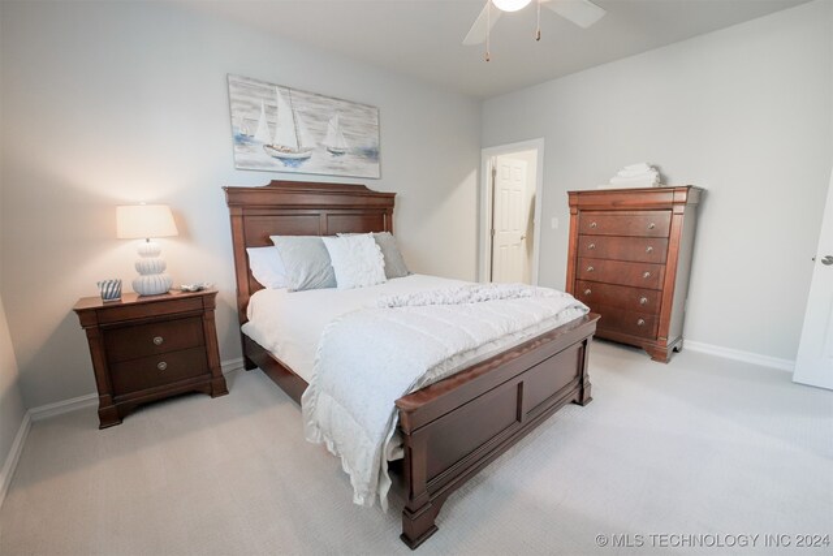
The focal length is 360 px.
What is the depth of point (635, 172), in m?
3.15
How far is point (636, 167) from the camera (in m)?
3.13
